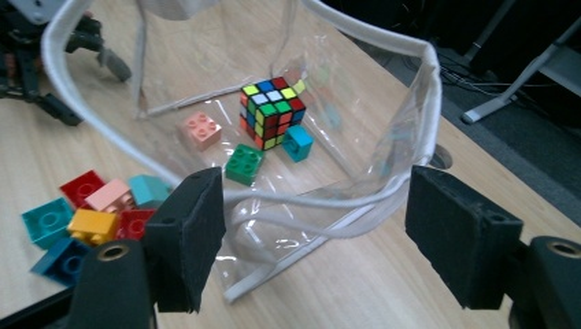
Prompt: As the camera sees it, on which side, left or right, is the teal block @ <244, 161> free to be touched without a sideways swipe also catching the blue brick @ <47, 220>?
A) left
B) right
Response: B

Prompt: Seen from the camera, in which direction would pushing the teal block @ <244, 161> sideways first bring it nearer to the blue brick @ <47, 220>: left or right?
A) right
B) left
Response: B

